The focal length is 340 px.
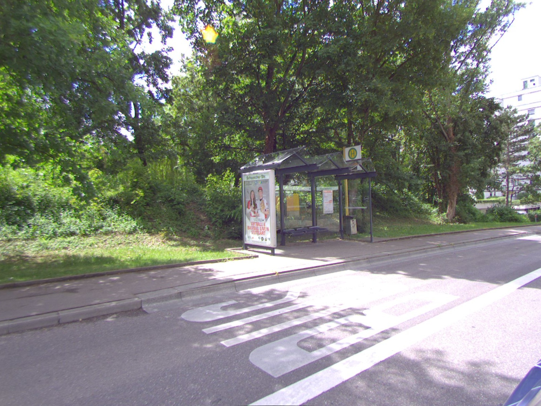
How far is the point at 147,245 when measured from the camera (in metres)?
10.9

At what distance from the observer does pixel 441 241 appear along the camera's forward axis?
11809mm

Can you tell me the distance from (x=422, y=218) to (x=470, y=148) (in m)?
5.59

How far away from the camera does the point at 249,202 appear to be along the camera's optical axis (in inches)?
381

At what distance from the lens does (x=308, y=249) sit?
394 inches

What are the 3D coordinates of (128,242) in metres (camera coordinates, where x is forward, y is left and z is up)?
(10.83, 4.54, -1.23)

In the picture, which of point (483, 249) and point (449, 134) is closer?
point (483, 249)

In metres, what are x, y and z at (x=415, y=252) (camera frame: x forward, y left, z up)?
(9.77, -4.26, -1.40)

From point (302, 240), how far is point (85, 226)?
7.75m

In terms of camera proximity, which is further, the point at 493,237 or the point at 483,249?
the point at 493,237

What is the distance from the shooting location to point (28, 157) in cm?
913

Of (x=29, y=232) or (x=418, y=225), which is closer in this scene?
(x=29, y=232)

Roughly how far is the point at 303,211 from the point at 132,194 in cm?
876

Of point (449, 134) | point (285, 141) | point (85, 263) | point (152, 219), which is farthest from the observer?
point (449, 134)

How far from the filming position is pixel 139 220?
12309 millimetres

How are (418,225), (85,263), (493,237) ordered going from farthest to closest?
1. (418,225)
2. (493,237)
3. (85,263)

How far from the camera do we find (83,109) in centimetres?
605

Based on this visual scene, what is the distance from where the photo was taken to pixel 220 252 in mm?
10132

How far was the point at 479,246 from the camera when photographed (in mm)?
11921

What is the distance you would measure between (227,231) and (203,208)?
7.91 ft

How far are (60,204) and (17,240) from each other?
215cm

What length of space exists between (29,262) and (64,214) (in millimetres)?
3966

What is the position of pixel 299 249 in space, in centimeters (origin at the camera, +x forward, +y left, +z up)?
(1004, -86, -132)
